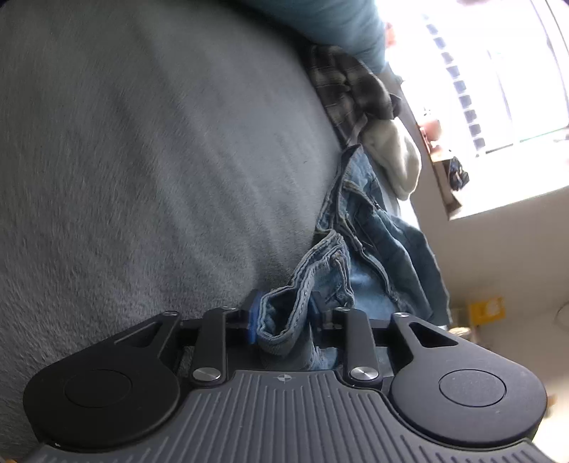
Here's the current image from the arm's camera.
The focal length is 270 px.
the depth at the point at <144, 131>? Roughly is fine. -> Roughly 0.11 m.
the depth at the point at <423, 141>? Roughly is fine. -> Roughly 1.30 m.
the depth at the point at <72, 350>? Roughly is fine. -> Roughly 0.06 m.
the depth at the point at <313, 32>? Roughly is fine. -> Roughly 0.29 m.
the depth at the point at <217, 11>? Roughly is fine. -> Roughly 0.19 m.
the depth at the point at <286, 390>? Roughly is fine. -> Roughly 0.06 m.
